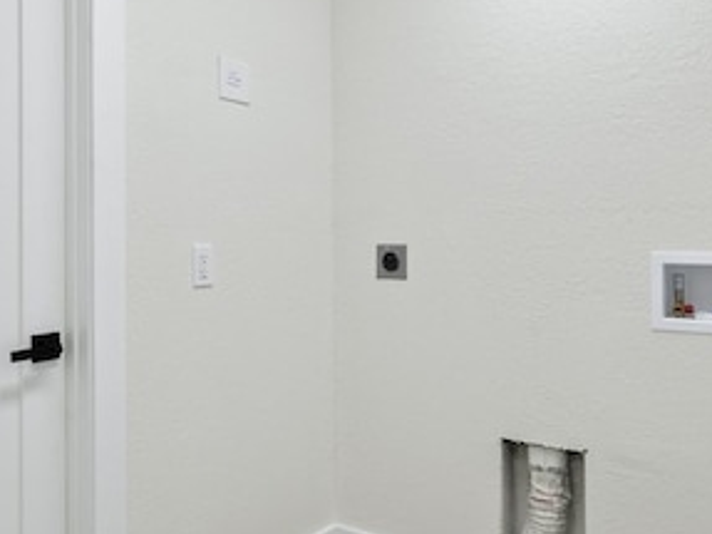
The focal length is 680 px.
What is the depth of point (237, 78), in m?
1.963
